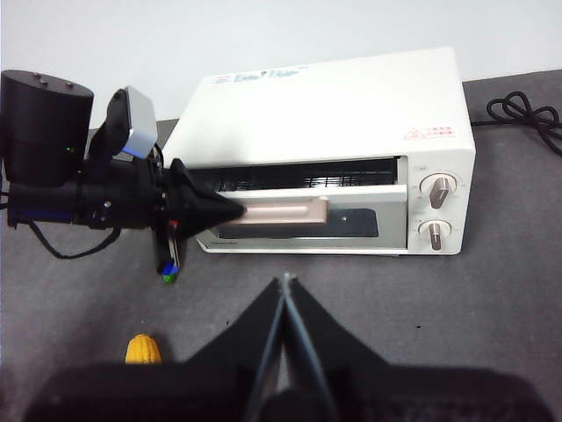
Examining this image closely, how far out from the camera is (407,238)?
506 mm

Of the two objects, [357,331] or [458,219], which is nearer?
[458,219]

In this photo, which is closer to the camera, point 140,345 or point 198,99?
point 140,345

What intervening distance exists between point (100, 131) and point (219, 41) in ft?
1.614

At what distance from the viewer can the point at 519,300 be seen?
48.1 cm

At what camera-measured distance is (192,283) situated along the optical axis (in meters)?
0.596

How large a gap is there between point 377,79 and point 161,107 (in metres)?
0.585

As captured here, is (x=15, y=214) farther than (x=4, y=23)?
No

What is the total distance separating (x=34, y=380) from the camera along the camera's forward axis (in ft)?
1.774

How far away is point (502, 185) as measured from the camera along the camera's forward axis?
604 mm

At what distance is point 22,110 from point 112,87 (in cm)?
64.0

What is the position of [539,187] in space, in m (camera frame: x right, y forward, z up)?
(0.371, 0.588, 0.032)

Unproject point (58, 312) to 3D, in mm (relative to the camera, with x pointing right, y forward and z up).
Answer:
(-354, 614, -159)

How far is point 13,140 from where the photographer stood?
317 millimetres

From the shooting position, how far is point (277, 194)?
44.9cm

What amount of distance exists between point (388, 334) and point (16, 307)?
581mm

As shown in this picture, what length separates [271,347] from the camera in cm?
9.3
